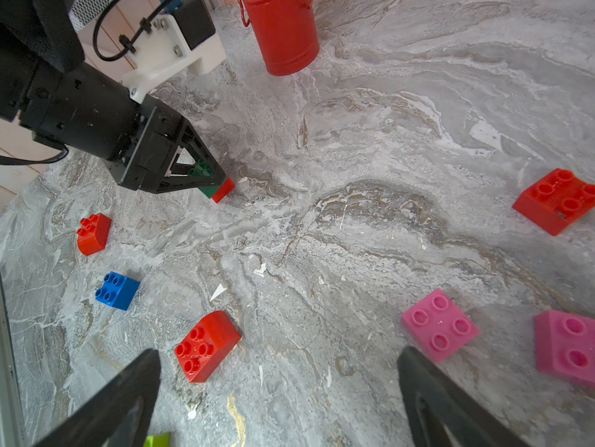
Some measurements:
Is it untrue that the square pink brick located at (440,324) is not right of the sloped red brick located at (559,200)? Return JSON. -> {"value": "no"}
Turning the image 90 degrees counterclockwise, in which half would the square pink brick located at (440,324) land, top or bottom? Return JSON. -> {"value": "top"}
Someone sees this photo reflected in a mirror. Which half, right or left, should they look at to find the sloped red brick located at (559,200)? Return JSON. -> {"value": "left"}
